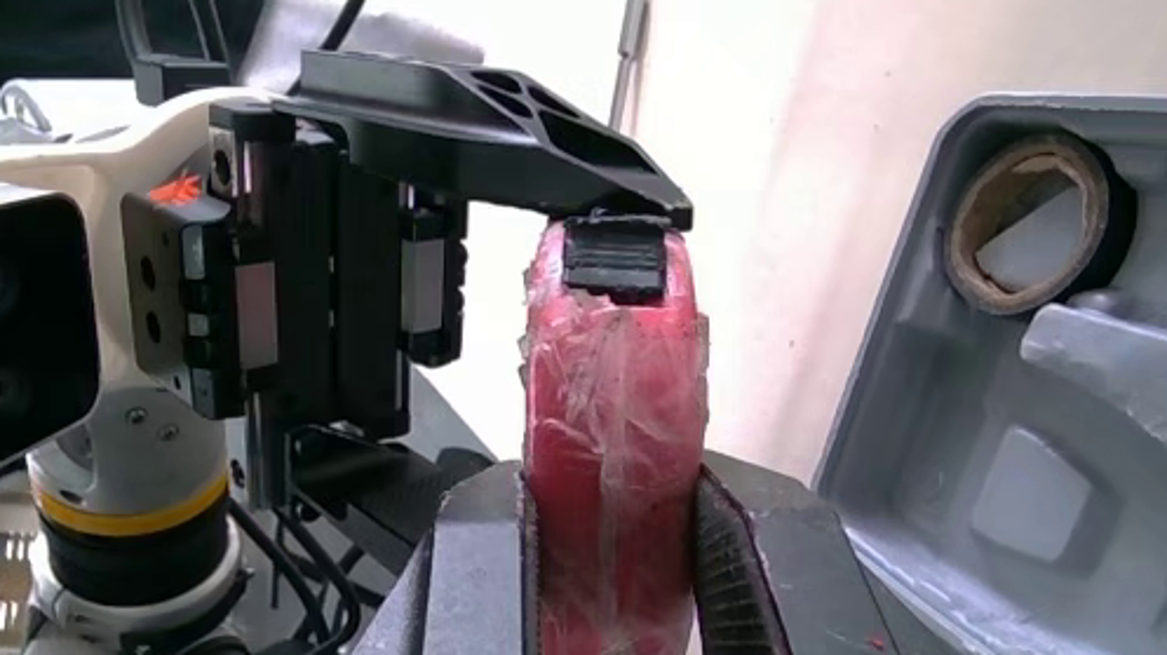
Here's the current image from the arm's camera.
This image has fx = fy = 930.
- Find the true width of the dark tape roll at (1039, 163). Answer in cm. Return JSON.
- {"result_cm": 4.2}
